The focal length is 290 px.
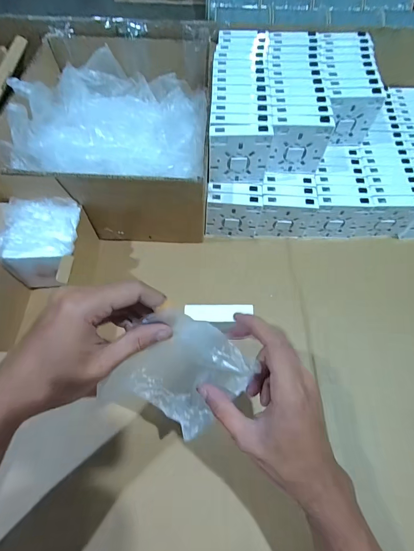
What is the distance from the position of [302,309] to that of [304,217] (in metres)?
0.148

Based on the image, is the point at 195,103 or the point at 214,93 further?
the point at 195,103

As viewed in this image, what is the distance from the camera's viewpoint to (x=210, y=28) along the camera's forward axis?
50.5 cm

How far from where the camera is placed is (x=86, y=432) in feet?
1.229

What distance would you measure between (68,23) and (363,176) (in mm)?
562

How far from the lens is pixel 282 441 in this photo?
22.7 centimetres

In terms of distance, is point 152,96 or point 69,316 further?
point 152,96

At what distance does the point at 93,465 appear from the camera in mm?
351

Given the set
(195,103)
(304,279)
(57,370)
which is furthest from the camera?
(195,103)

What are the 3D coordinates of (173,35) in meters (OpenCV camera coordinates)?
(-0.059, -0.415, 0.505)

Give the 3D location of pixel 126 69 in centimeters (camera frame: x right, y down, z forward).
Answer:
(-15.1, -38.5, 54.7)

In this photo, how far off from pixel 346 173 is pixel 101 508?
0.582 metres

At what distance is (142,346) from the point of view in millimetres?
233

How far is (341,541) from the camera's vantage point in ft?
0.748

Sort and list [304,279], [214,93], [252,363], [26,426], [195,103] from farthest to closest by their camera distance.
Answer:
[195,103], [304,279], [214,93], [26,426], [252,363]

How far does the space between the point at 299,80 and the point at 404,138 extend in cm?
23.0

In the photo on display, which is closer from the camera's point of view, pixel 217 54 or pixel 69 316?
pixel 69 316

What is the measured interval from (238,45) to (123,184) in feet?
1.040

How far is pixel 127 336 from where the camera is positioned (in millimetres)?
228

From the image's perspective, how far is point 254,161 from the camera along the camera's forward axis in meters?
0.428

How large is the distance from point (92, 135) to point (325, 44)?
0.411 meters

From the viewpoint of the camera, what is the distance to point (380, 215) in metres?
0.479

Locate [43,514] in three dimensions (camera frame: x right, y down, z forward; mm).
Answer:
(-182, 266, 325)
